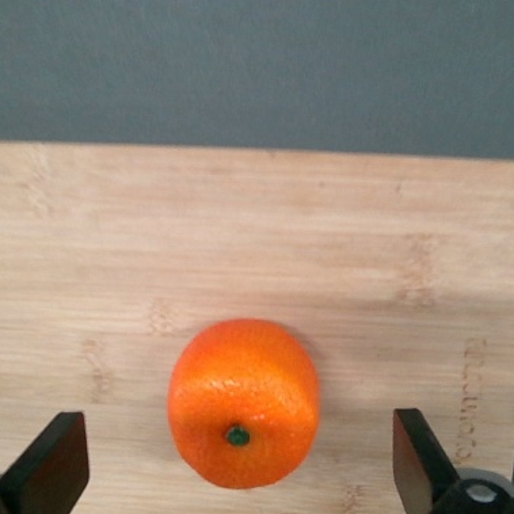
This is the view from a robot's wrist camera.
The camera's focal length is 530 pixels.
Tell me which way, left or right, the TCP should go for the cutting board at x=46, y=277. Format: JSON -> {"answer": "left"}
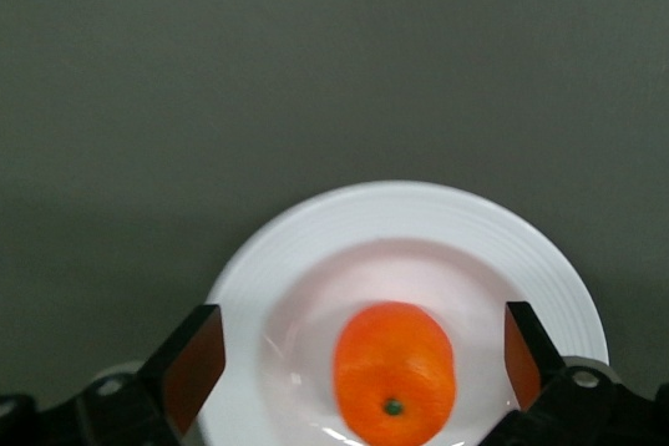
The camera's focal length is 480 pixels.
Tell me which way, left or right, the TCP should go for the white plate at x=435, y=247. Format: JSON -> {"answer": "right"}
